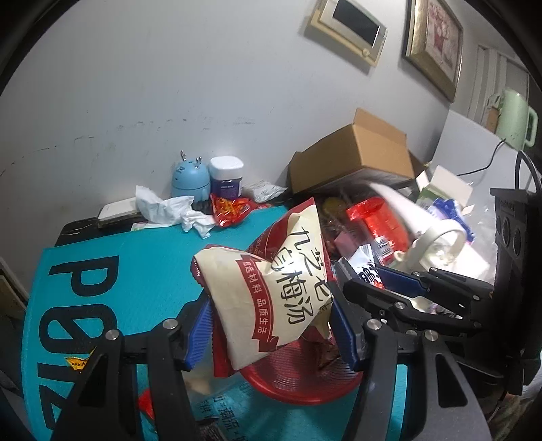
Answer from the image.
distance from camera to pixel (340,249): 39.6 cm
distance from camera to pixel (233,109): 38.4 cm
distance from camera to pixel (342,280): 14.7 cm
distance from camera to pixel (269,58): 32.9 cm
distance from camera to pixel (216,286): 9.0 cm
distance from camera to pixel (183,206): 37.1 cm
